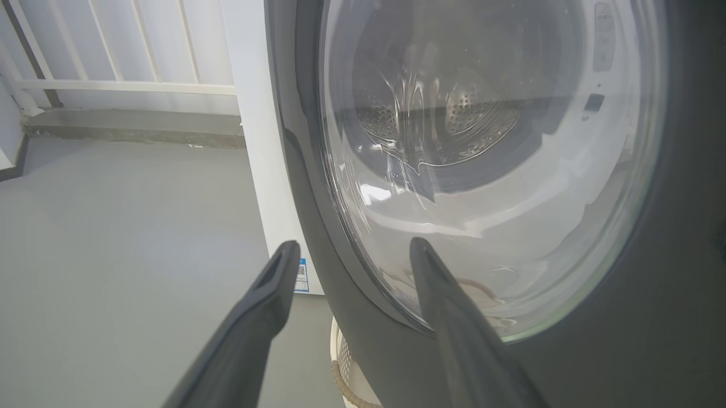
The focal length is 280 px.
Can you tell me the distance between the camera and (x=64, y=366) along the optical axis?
46.7 centimetres

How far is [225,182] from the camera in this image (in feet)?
3.200

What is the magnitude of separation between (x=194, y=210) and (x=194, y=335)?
16.63 inches

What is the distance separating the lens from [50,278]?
2.011 feet

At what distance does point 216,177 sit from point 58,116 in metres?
0.848

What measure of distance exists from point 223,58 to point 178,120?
344mm

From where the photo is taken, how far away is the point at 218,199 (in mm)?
893

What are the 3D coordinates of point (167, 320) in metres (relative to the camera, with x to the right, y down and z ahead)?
(-0.387, 0.248, 0.555)

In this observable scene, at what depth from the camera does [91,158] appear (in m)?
1.068

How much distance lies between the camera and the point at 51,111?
1.186 metres

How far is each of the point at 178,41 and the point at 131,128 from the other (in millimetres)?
396

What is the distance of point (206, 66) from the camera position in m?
1.031

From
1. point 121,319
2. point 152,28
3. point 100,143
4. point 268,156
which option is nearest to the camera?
point 268,156

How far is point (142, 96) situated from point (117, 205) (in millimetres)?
572

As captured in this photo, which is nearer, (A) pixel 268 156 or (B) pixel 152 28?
(A) pixel 268 156

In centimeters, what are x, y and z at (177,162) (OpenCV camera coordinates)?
(-70.4, -13.2, 107.5)

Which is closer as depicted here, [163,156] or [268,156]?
[268,156]

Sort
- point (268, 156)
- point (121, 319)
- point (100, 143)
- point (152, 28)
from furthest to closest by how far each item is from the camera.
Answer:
point (100, 143) → point (152, 28) → point (121, 319) → point (268, 156)

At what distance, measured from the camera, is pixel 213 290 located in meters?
0.620

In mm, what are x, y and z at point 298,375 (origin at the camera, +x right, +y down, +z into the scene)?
(-108, 313, 487)

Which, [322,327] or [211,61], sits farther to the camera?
[211,61]

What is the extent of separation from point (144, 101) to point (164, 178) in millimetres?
450

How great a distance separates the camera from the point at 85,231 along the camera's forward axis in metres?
0.741
